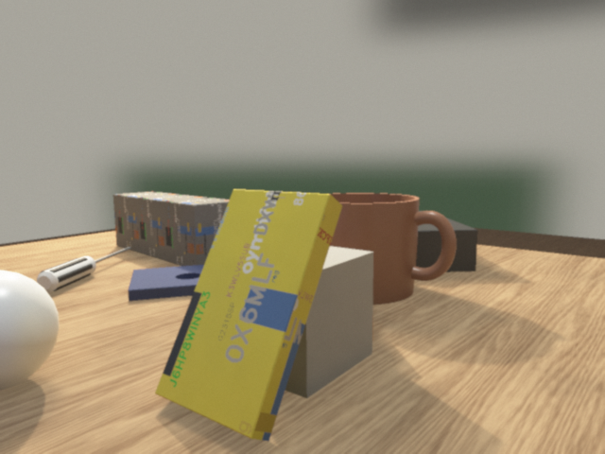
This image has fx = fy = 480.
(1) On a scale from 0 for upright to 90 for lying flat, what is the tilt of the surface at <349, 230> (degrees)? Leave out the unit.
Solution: 1
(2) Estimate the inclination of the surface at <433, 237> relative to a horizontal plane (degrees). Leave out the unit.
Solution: 90
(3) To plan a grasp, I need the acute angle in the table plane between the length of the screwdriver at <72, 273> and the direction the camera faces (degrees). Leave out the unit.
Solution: 7
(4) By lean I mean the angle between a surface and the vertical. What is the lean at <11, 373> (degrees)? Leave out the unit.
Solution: 30
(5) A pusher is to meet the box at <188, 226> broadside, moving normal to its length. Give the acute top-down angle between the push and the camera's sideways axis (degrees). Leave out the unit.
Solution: 44
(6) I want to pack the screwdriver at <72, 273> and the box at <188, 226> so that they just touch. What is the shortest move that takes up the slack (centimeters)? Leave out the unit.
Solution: 1.5
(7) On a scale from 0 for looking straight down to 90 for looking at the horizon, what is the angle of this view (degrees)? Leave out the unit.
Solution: 81
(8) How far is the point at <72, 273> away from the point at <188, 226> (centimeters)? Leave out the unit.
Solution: 10.9
